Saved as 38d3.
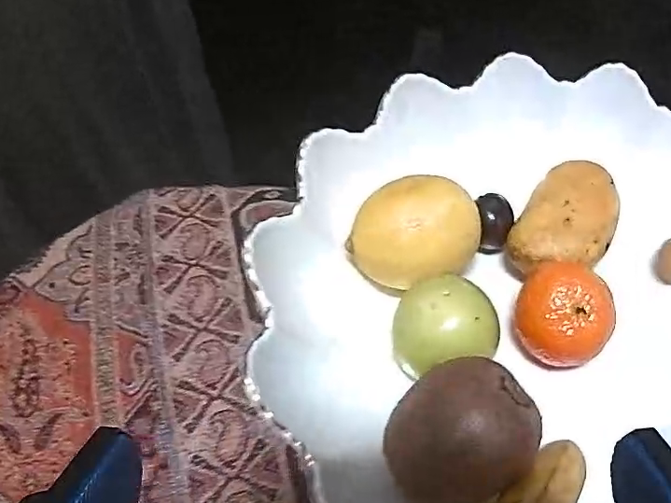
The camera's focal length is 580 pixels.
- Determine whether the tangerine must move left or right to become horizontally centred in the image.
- Left.
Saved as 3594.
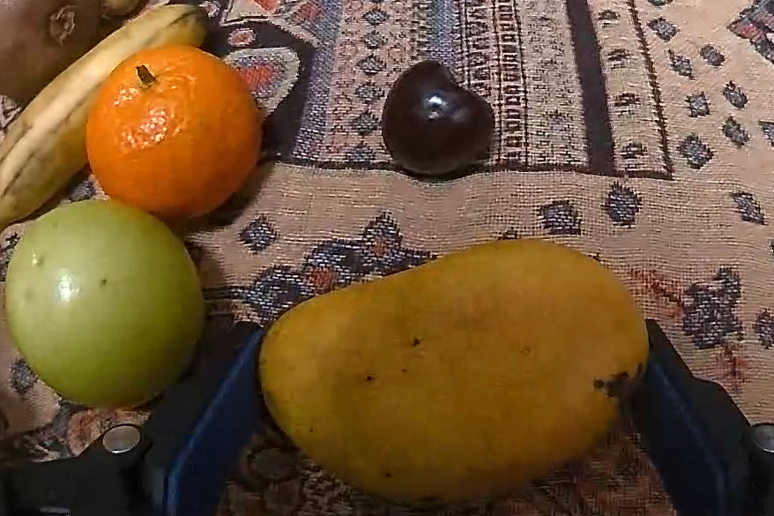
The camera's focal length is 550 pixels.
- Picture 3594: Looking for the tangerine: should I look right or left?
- Left.
